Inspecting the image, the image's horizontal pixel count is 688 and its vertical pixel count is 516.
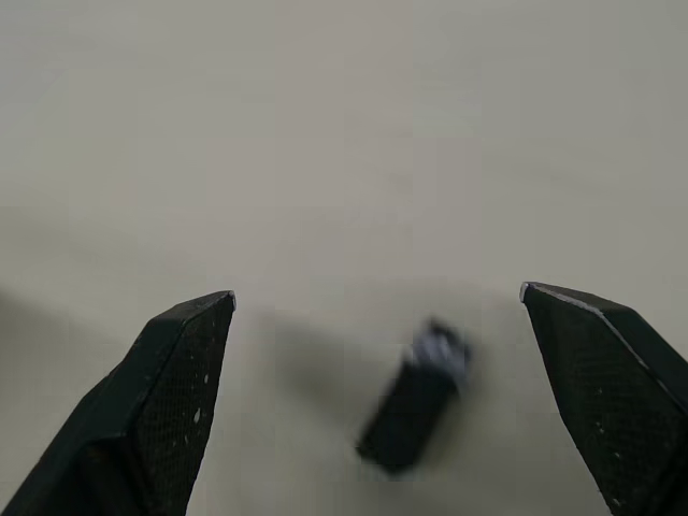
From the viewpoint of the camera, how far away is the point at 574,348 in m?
0.079

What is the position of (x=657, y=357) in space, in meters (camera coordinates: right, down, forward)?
(0.048, 0.015, 0.063)

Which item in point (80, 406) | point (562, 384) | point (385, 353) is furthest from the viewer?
point (385, 353)

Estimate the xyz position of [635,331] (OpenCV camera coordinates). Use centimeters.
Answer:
(4.8, 1.2, 6.8)

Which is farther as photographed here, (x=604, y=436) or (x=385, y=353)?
(x=385, y=353)

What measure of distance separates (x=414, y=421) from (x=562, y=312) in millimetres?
45

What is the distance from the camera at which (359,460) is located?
4.13 inches

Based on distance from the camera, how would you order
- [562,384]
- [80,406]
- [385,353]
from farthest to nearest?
[385,353] → [562,384] → [80,406]

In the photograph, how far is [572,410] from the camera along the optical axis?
79 millimetres

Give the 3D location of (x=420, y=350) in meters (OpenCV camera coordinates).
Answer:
(0.022, 0.025, 0.113)

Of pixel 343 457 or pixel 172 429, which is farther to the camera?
pixel 343 457

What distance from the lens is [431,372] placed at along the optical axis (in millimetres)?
110

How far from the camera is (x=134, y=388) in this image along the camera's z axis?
6.1 centimetres

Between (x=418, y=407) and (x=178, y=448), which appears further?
(x=418, y=407)

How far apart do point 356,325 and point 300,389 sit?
0.025m

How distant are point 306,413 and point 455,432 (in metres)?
0.038

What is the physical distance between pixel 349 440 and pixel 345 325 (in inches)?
1.27

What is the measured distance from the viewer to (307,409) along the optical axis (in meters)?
0.112

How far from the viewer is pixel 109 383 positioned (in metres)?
0.062

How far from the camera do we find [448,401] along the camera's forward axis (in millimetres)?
108

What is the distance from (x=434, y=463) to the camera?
103 millimetres

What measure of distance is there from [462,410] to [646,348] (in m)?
0.053
